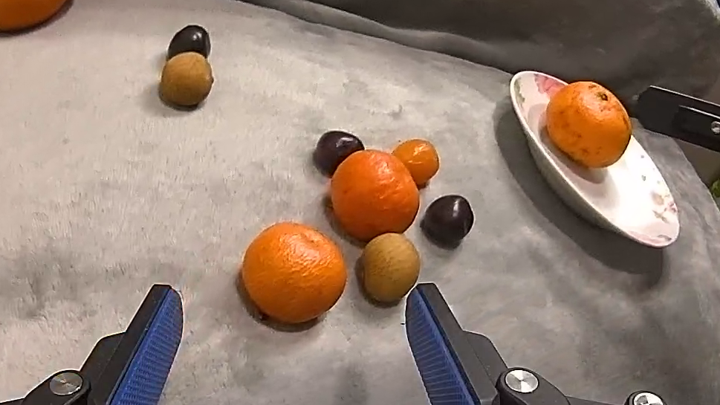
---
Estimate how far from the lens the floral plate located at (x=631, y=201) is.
roughly 29.5 cm
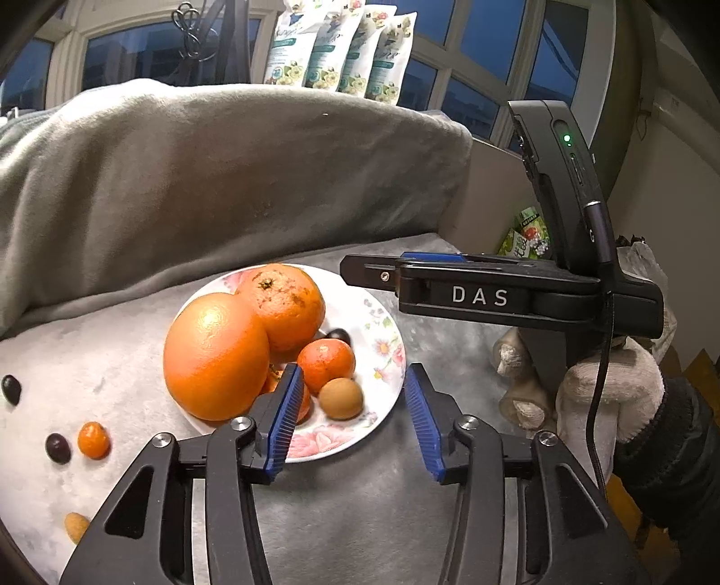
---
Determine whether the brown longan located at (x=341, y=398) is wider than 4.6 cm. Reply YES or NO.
NO
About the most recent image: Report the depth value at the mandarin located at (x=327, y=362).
roughly 17.5 cm
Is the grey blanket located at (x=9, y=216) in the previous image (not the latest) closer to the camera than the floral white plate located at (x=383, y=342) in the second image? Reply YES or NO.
YES
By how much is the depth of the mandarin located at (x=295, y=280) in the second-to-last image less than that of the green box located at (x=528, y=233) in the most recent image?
46.1 cm
